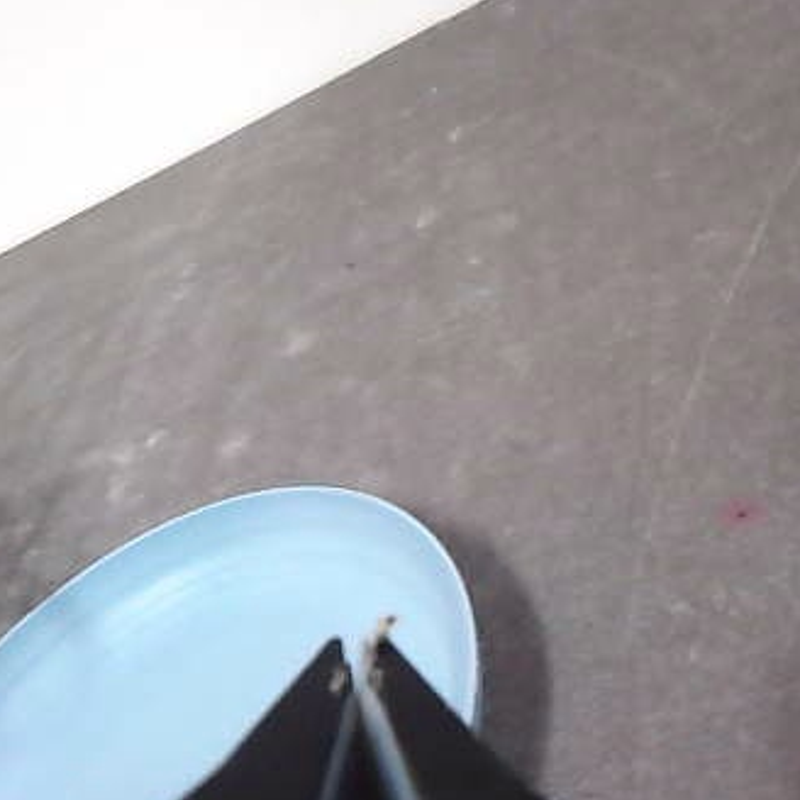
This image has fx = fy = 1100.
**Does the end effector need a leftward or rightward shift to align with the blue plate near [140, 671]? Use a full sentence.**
Compared with the jaws, the blue plate near [140, 671] is off to the left.

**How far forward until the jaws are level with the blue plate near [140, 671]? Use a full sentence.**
The fingertips would come level with the blue plate near [140, 671] after a forward move of 18.8 cm.

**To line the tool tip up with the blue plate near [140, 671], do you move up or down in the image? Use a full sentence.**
For pointing at the blue plate near [140, 671], the required shift in the wrist image is down.

